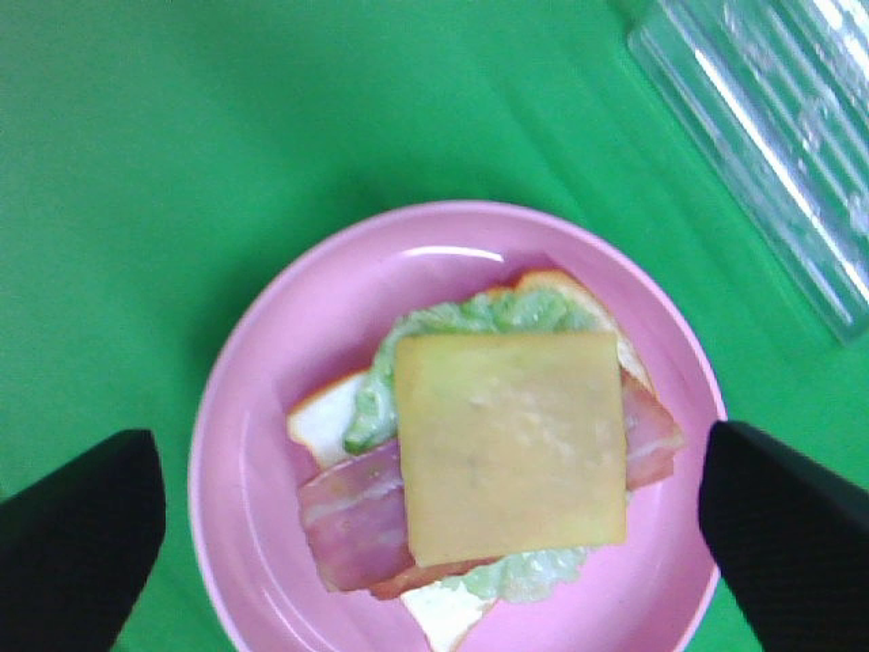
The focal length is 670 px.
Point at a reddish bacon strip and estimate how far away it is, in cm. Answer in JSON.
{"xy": [355, 523], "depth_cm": 24.3}
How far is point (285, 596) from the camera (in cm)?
26.0
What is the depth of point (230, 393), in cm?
24.9
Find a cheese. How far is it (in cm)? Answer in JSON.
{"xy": [511, 428], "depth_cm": 24.5}
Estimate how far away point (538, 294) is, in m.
0.265
